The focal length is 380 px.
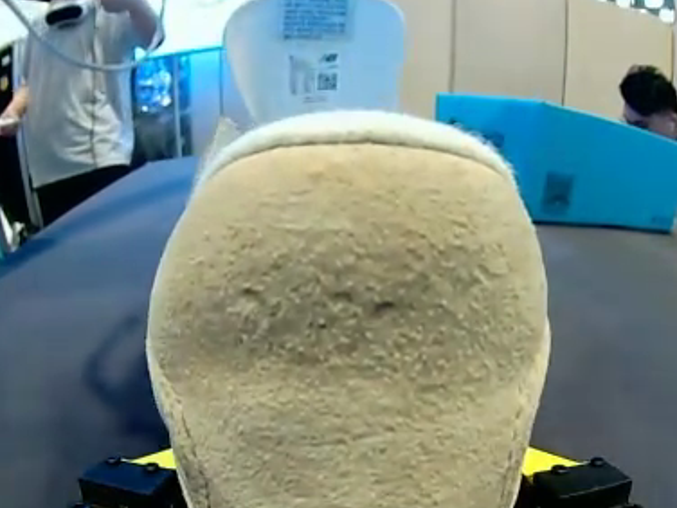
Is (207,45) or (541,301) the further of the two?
(207,45)

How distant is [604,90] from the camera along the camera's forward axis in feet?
6.325

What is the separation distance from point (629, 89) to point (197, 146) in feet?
6.832

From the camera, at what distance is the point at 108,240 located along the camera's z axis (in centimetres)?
36.6

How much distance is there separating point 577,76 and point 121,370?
110.14 inches

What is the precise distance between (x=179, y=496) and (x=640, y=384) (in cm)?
22.4

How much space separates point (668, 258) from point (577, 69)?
7.859ft

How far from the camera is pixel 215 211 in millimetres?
58

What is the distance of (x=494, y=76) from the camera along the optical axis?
6.668ft

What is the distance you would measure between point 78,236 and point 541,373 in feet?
1.591

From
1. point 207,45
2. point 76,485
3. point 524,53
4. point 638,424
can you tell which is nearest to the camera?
point 76,485

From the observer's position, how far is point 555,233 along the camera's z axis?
37.1 cm

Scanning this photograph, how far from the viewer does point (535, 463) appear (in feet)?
0.246

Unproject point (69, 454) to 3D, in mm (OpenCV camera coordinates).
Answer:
(-123, 84, 120)

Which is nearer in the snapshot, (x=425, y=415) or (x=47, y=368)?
(x=425, y=415)

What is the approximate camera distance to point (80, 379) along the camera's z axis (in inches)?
6.55

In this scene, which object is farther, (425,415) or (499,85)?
(499,85)

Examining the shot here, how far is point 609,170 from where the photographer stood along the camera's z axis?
0.377 m

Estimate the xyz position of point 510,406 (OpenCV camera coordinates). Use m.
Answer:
(0.030, 0.026, 0.057)

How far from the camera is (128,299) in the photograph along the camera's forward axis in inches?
9.69

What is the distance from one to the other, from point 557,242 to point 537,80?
229.3 centimetres

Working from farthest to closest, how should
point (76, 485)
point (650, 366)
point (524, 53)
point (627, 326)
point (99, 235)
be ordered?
point (524, 53) > point (99, 235) > point (627, 326) > point (650, 366) > point (76, 485)

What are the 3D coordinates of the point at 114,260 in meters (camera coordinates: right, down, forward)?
(-0.210, 0.000, 0.312)
